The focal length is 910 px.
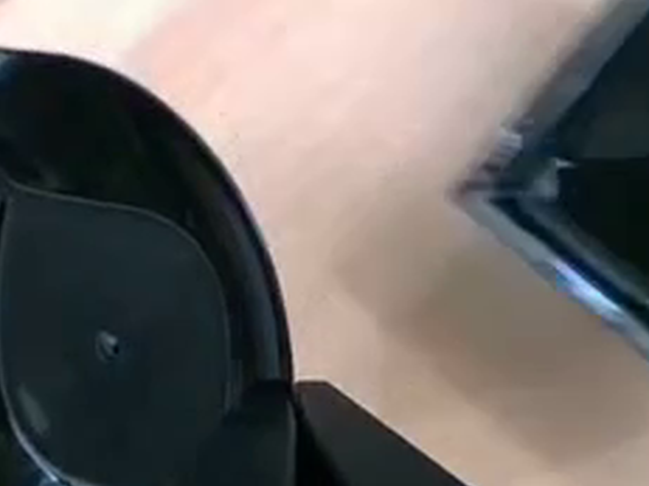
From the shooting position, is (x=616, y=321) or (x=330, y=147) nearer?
(x=616, y=321)

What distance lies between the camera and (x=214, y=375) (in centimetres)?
12.6

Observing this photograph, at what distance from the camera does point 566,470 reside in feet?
0.590

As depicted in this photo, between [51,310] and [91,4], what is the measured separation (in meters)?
0.098

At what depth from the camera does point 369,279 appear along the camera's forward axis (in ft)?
0.619

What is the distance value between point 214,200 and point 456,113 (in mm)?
72

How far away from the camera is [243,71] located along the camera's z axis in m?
0.194

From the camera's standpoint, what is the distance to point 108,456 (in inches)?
5.11

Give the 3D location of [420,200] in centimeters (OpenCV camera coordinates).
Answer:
(1.8, -0.8, 18.5)

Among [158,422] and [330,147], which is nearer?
[158,422]

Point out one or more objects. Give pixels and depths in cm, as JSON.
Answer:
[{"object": "shiny black wavy-rimmed dish", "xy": [46, 360], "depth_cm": 13.2}]

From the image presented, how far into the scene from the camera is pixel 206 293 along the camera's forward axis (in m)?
0.126

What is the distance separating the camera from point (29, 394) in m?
0.133

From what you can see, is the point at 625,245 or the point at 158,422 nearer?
the point at 158,422

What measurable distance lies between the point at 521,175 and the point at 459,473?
61 millimetres

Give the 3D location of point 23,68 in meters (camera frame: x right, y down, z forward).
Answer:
(-0.045, -0.026, 0.132)

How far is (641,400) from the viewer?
0.577ft

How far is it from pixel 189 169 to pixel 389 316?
7.3 cm
